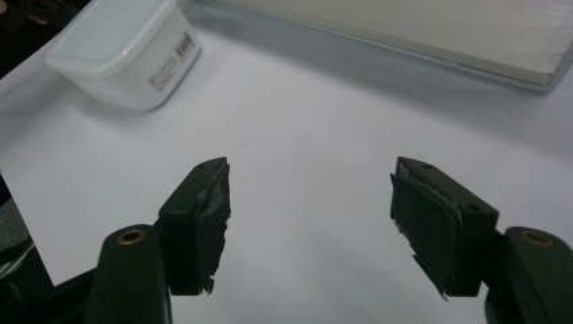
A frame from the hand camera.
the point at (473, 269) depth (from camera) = 0.071 m
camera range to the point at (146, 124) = 0.285 m
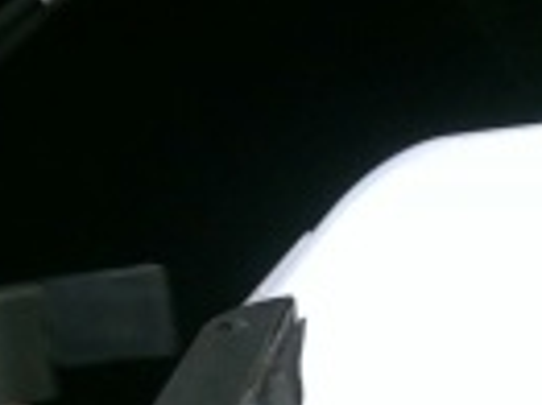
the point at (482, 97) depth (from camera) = 1.552 m
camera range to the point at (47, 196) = 1.249 m
